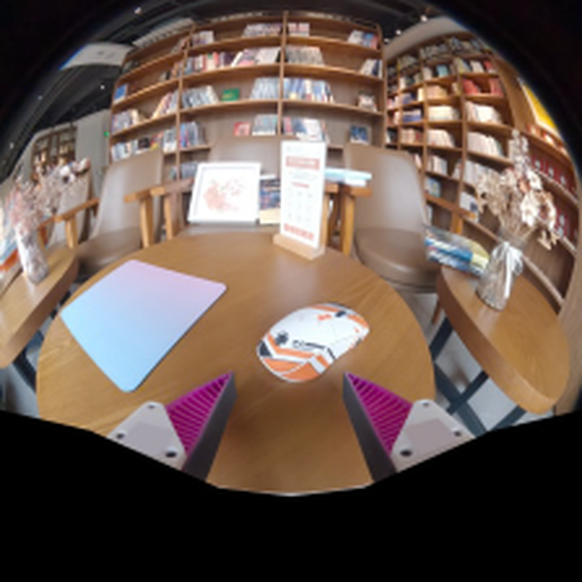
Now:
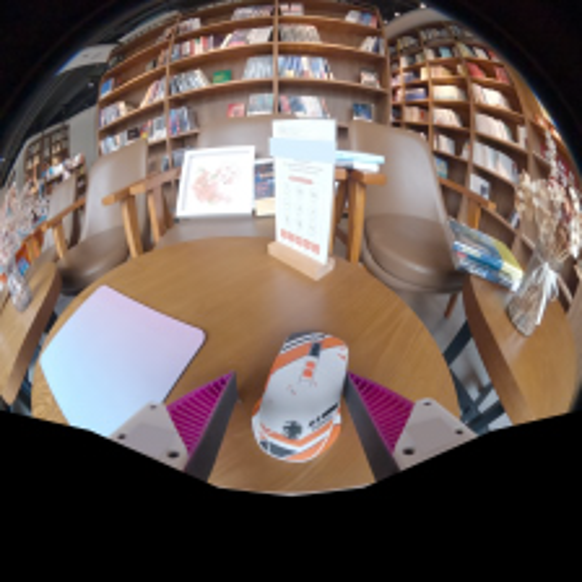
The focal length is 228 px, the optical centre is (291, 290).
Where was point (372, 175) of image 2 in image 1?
[360, 188]
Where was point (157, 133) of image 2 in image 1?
[167, 145]
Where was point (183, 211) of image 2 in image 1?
[194, 216]
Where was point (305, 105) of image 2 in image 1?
[306, 127]
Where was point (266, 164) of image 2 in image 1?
[269, 180]
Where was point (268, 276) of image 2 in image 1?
[273, 256]
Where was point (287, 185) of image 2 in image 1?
[290, 189]
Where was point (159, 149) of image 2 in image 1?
[169, 161]
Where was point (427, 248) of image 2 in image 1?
[410, 253]
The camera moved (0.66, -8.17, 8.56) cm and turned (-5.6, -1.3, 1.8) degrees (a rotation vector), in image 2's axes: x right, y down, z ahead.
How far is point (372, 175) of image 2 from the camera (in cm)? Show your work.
Same point in image 1: (360, 188)
Lens distortion: too large to triangulate
Estimated depth ~ 48.9 cm
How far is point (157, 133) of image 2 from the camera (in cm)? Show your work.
Same point in image 1: (167, 145)
Lens distortion: too large to triangulate
Estimated depth ~ 127.6 cm
